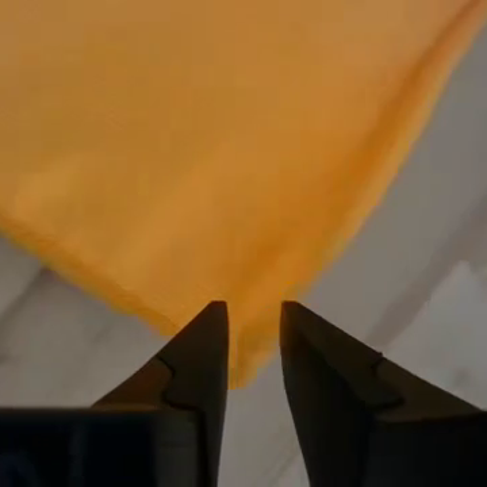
<question>In the approach direction, what's the distance between the fingertips and the yellow towel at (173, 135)? In centimeters, please.</question>
<answer>5.6 cm or so.</answer>
<question>Homework: in the wrist camera image, how far above or below the gripper axis is the yellow towel? In centimeters, please.</question>
<answer>Looks like 4.0 cm up.</answer>
<question>is the yellow towel on the gripper's right side</question>
<answer>No.</answer>
